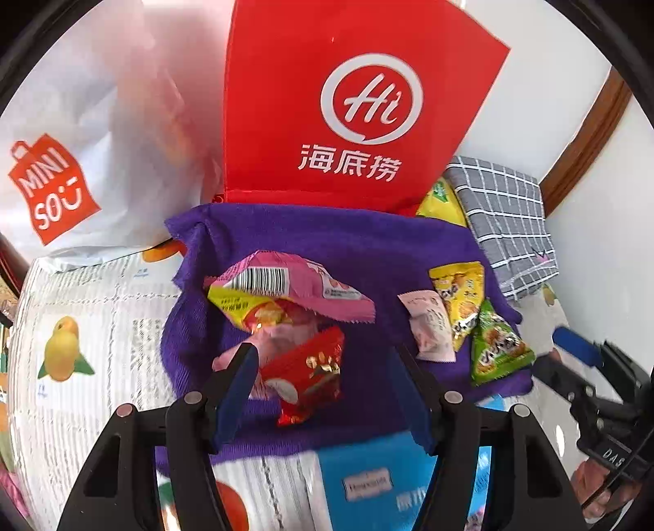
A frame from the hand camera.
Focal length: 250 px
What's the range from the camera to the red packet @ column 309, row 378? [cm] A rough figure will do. 13cm
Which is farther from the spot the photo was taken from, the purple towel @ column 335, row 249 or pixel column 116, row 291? the purple towel @ column 335, row 249
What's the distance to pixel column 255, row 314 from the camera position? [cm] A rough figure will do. 15cm
